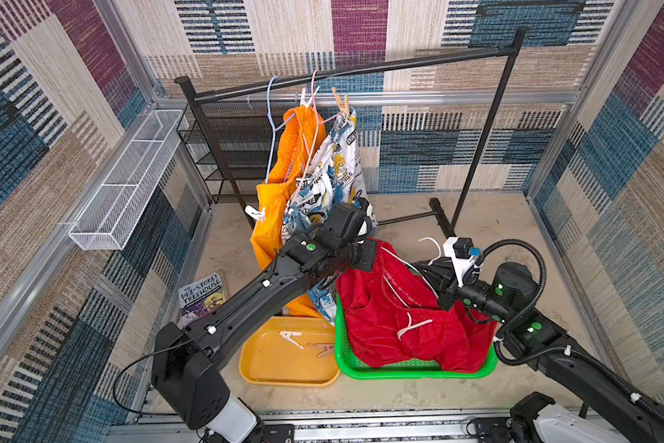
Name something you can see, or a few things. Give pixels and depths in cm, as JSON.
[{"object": "black clothes rack", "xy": [196, 93], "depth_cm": 58.7}, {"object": "black wire shoe shelf", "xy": [237, 125], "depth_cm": 104.3}, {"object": "white wire mesh basket", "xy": [110, 218], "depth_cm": 72.1}, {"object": "blue wire hanger", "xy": [275, 129], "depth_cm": 65.4}]
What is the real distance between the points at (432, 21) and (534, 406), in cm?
87.6
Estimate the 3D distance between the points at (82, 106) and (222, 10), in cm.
37.2
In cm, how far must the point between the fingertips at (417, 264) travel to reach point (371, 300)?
15.5
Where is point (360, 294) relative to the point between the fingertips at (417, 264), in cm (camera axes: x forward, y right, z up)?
7.9, -12.2, -8.0
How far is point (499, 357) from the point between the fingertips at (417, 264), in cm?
23.4
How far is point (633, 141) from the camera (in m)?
0.796
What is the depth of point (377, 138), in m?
1.094
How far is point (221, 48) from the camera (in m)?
0.857
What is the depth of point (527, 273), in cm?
57.5
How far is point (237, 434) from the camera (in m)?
0.610
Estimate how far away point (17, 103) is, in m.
0.572
